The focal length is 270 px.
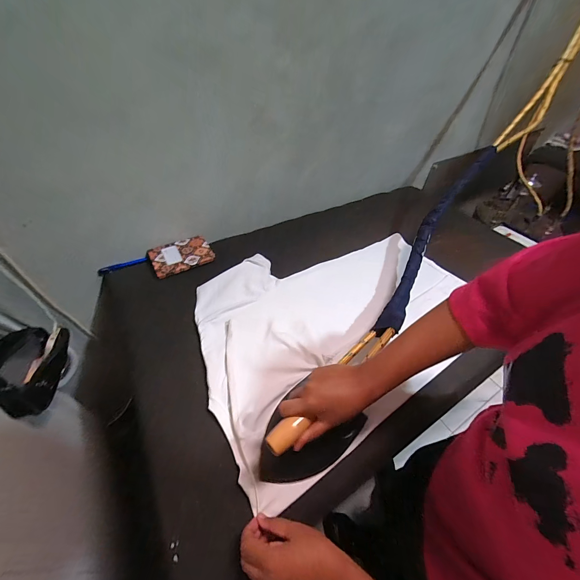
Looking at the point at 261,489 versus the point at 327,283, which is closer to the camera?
the point at 261,489

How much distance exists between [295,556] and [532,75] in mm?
1665

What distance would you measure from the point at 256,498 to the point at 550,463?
0.356 meters

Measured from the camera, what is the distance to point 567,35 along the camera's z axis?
98.7 cm

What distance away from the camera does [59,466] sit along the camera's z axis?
660 millimetres

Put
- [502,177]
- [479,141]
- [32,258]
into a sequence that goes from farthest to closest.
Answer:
[502,177] → [479,141] → [32,258]

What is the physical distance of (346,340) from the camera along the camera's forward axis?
591mm

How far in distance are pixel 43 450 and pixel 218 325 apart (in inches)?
20.03

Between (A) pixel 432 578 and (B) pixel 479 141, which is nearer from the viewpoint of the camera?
(A) pixel 432 578

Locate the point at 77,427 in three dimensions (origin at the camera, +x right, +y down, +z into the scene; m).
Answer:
(-0.610, 0.395, 0.771)

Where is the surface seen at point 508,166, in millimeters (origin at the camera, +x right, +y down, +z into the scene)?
(1087, -614, 1334)

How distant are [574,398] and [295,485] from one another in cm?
36.4

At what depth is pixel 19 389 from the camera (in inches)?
21.45

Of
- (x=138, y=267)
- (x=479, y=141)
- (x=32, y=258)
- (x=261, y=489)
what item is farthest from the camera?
(x=479, y=141)

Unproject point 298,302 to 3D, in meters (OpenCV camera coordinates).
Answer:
(0.021, 0.032, 0.668)

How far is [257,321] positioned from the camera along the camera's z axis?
0.598 meters

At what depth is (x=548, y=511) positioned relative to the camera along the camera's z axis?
192mm

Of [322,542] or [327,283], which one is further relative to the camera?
[327,283]

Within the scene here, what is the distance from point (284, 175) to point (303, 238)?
23.3cm

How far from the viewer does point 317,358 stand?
552 millimetres

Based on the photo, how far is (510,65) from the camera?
0.928 meters

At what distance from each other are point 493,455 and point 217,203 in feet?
2.921

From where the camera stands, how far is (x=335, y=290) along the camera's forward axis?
28.33 inches
